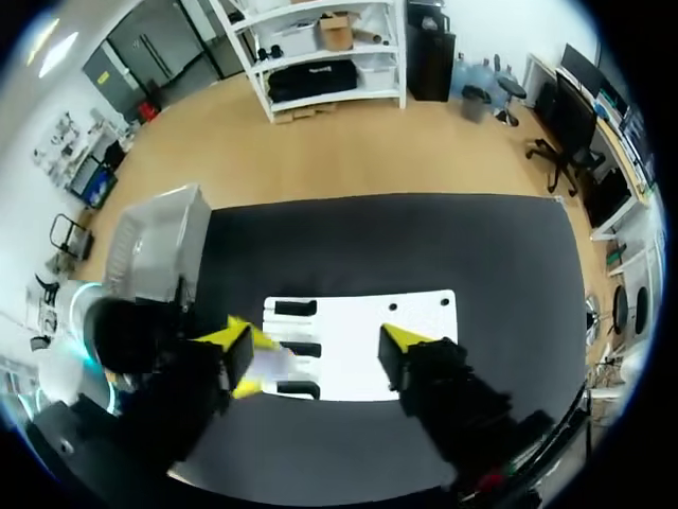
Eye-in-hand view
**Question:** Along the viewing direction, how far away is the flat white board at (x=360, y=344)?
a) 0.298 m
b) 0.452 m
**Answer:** a) 0.298 m

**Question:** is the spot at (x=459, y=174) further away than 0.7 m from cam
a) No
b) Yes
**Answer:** b) Yes

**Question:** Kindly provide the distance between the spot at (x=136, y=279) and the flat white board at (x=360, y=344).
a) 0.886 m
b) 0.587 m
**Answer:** b) 0.587 m

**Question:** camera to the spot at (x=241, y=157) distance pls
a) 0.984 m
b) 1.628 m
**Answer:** b) 1.628 m

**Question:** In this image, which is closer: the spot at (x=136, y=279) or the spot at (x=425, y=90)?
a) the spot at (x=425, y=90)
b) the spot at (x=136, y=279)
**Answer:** b) the spot at (x=136, y=279)

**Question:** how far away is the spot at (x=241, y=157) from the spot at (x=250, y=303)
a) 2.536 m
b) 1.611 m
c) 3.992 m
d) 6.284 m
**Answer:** b) 1.611 m

